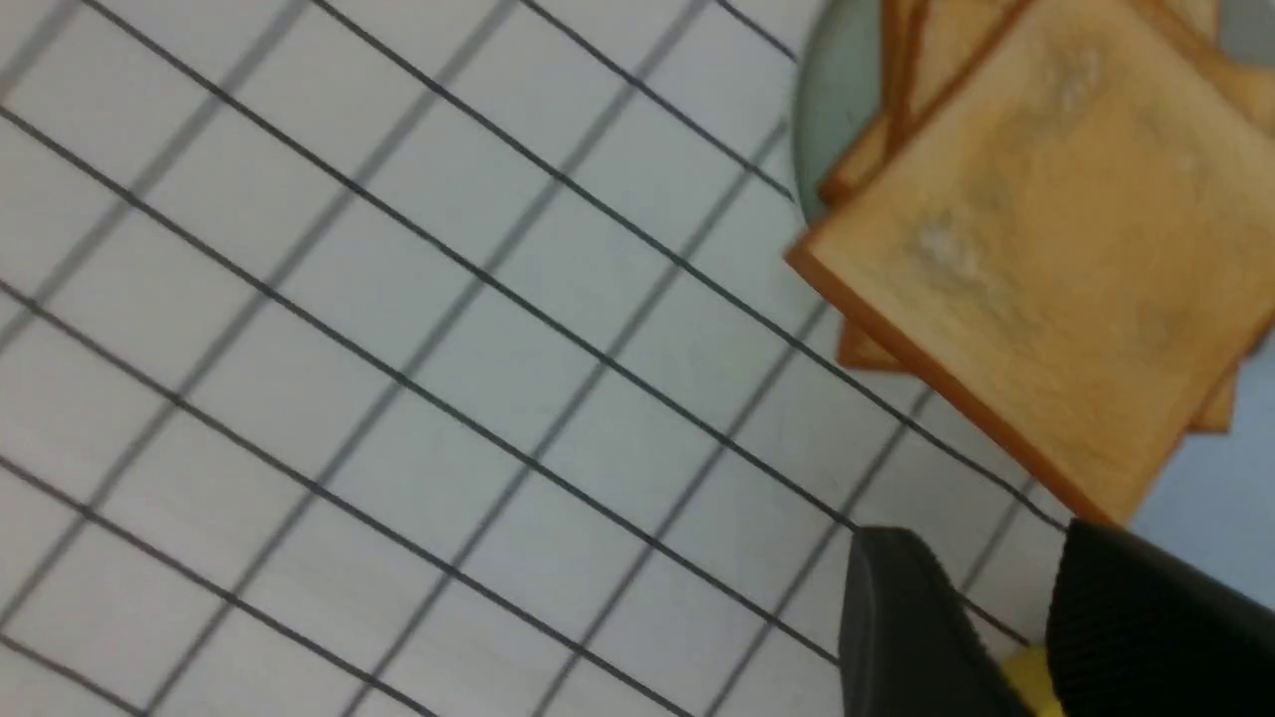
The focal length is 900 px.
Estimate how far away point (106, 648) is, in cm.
25.8
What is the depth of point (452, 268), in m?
0.28
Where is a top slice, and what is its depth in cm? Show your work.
Pixel: (1047, 257)
Edges: (935, 113), (1227, 366)
Span in the image = √((1227 - 935)² + (366 - 113)²) = 386 px
Real span ≈ 11.6 cm
Distance from the camera = focal length × real span / span in the image = 900 × 11.6 / 386 = 27.0 cm
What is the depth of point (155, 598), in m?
0.26
